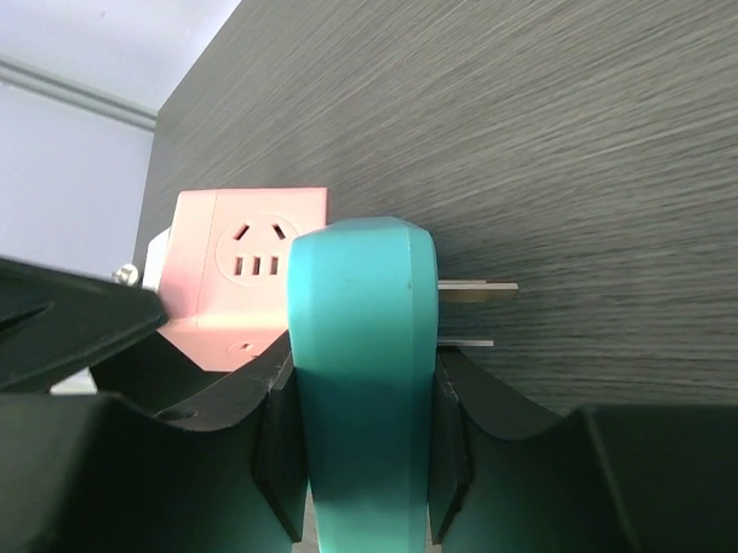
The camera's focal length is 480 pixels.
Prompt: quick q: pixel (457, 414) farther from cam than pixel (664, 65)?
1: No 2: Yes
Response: 1: No

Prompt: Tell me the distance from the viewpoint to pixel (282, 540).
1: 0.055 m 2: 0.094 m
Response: 2: 0.094 m

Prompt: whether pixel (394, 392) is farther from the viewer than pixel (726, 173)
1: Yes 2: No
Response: 2: No

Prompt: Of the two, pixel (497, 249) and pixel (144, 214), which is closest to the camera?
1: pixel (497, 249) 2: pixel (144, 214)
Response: 1: pixel (497, 249)

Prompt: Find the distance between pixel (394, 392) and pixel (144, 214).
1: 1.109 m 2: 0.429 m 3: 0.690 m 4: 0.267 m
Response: 3: 0.690 m

